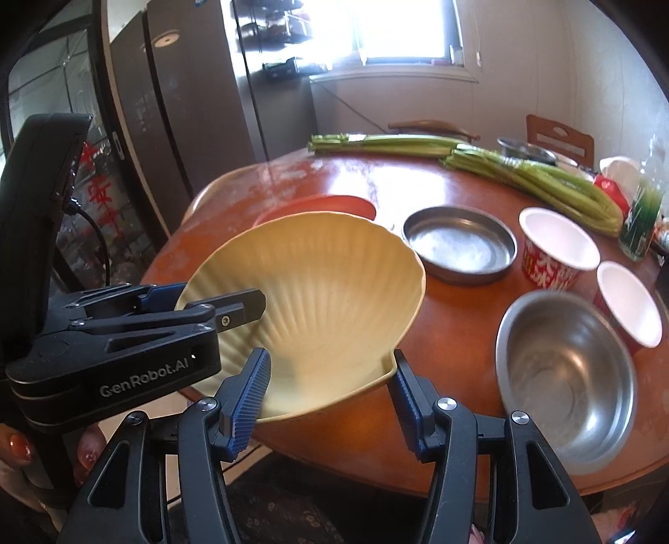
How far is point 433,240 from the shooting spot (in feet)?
0.94

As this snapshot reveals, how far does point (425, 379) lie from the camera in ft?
0.30

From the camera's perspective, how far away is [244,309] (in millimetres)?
135

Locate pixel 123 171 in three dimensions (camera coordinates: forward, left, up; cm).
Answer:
(116.0, 135.8, 75.2)

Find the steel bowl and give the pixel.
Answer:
[565, 368]

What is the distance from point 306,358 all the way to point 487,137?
1.50 meters

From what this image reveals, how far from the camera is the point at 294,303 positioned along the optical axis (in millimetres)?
169

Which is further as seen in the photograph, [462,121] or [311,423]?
[462,121]

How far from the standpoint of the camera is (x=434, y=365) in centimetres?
17.7

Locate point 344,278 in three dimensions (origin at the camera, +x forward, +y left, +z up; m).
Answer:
(0.167, -0.009, 0.005)

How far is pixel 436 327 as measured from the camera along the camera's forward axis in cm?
20.1

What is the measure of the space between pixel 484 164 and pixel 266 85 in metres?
0.92

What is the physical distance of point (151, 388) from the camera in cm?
6.3

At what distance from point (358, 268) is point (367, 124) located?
4.630 ft

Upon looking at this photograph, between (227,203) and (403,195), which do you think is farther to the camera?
(227,203)

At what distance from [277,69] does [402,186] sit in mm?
859

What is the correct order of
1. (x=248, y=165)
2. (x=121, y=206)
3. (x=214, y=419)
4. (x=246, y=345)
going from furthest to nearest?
(x=121, y=206)
(x=248, y=165)
(x=246, y=345)
(x=214, y=419)

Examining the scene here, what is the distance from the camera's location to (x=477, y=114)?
38.26 inches
